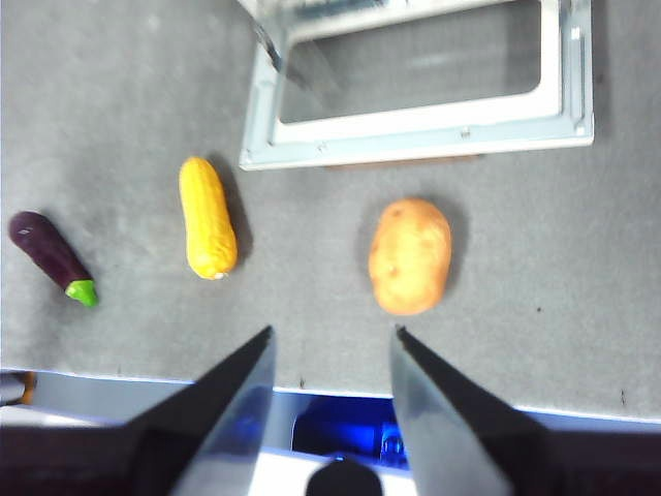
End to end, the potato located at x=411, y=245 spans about 9.0 cm.
